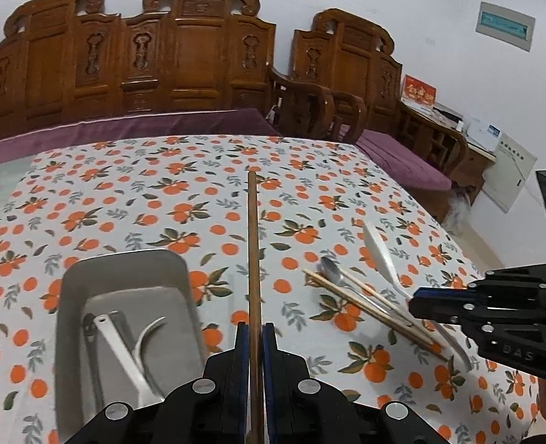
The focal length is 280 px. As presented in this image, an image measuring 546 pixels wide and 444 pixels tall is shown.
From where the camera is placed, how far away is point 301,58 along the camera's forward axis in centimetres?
124.1

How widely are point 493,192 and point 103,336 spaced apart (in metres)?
2.023

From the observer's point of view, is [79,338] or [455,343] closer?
[79,338]

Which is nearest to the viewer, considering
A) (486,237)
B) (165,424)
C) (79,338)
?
(165,424)

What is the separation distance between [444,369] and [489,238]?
5.632ft

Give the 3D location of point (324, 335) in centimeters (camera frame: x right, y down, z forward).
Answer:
(5.5, 11.7, 27.6)

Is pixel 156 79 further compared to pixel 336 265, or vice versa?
pixel 156 79

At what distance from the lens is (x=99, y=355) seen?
20.0 centimetres

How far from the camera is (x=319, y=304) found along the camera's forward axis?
1.013ft

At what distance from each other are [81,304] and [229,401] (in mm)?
245

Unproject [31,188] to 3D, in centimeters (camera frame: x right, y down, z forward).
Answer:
(-43.7, -8.1, 37.5)

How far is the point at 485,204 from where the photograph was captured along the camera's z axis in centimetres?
147.6

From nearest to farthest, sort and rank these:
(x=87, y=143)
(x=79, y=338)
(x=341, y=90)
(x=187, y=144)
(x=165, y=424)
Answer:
(x=165, y=424) → (x=79, y=338) → (x=187, y=144) → (x=87, y=143) → (x=341, y=90)

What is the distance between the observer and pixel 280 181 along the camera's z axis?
0.519 m

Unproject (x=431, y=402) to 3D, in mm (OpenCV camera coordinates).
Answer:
(179, 186, 224)

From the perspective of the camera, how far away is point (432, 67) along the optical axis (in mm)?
1443

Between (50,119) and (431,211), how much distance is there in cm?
180.0

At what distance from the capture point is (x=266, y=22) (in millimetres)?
1119

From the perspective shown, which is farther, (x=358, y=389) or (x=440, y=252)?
(x=440, y=252)

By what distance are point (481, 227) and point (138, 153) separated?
1.948m

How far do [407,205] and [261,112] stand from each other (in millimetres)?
905

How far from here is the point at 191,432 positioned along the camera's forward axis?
0.175 feet

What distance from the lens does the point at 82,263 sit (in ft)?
0.720
